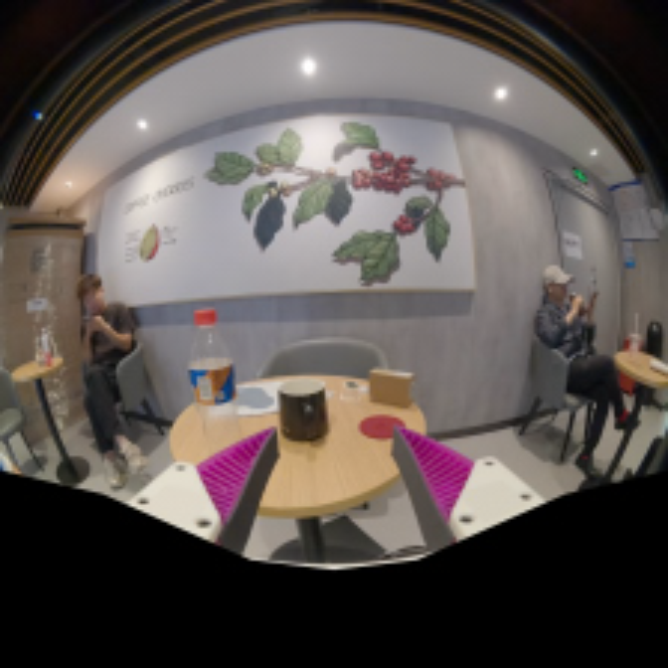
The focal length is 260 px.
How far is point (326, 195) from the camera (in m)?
1.374
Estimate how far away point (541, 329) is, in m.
1.268
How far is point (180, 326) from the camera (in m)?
1.605
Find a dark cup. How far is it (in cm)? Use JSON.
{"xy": [302, 416], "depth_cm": 43.9}
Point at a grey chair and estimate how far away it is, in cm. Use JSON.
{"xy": [323, 359], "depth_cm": 141.8}
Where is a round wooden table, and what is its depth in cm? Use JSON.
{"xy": [299, 472], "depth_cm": 35.4}
